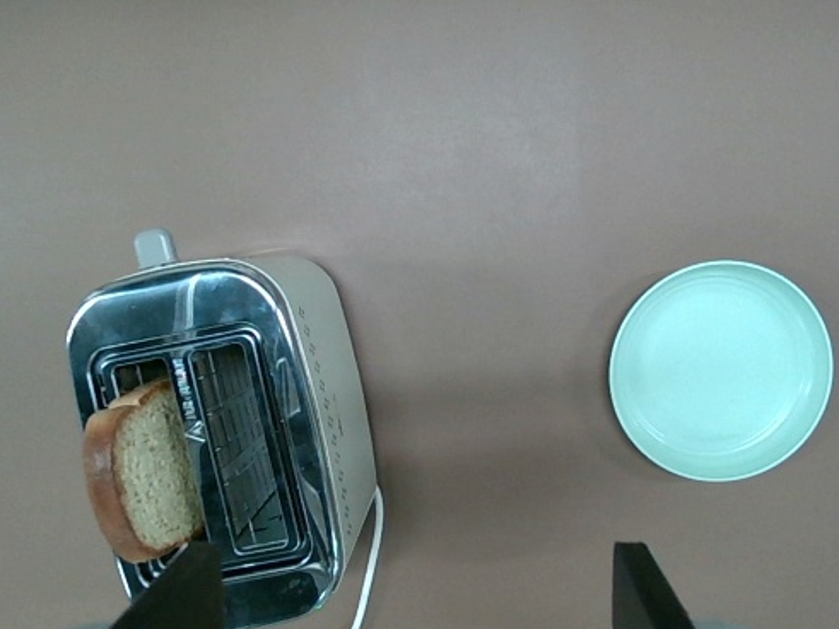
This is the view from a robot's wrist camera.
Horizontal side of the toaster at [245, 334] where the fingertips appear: right
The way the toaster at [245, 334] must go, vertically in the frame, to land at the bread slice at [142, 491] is down.
